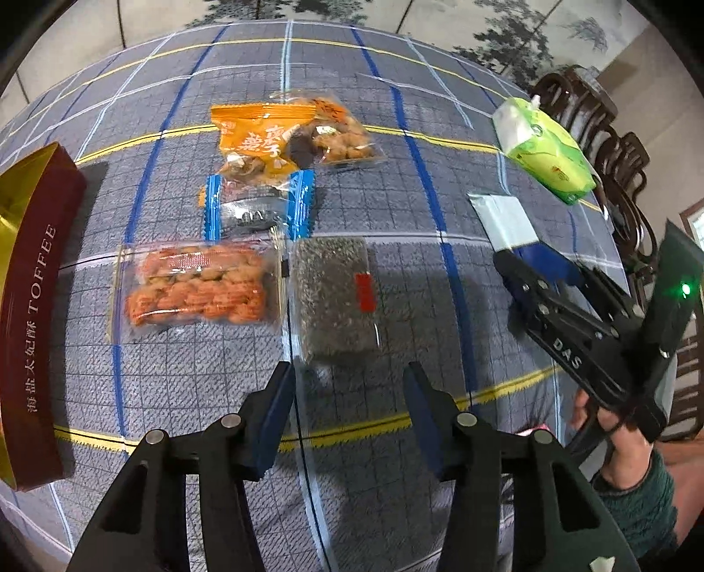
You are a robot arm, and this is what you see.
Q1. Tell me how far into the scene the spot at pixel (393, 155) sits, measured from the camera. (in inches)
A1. 7.5 inches

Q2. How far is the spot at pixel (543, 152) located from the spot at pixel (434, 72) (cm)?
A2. 20.4 centimeters

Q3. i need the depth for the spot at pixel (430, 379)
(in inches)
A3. 5.8 inches

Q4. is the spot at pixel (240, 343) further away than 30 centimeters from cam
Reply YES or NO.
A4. NO

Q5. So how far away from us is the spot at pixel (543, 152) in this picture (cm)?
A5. 20.7 centimeters

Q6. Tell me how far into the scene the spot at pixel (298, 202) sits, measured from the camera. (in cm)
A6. 14.0 centimeters

